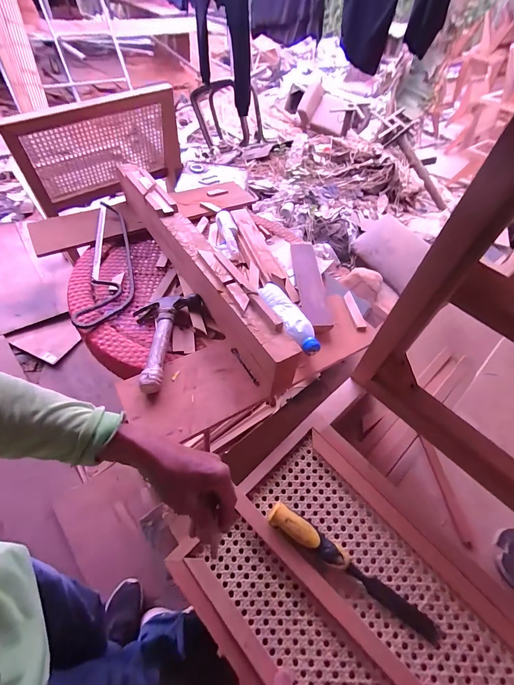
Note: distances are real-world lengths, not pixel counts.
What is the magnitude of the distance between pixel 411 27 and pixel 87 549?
2008 millimetres

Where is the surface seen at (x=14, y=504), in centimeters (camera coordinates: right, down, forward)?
(-81.9, 54.7, 105.9)

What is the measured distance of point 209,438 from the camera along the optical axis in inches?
19.68

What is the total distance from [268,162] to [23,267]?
1713mm

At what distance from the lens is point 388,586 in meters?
0.414

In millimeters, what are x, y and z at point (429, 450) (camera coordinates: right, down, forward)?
(328, 205, 596)

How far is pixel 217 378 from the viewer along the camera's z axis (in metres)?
0.564

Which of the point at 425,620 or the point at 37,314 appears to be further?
the point at 37,314

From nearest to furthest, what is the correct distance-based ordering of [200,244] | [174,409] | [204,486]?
1. [204,486]
2. [174,409]
3. [200,244]

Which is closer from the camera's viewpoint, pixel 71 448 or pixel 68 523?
pixel 71 448

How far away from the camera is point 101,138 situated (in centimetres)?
93.2

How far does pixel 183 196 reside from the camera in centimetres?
94.8

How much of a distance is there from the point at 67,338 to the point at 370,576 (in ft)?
4.557

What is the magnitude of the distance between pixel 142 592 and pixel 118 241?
1094mm

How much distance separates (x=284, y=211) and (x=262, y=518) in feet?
5.846

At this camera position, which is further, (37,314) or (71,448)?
(37,314)

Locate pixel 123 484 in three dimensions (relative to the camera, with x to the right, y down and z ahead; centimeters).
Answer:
(-49.2, 52.4, 115.3)

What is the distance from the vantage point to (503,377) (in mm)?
711

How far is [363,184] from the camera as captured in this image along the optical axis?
2.132 m

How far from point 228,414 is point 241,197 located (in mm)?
743

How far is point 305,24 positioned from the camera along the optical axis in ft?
4.912

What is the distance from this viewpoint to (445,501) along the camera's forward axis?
0.538 metres

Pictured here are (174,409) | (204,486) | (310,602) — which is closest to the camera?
(204,486)
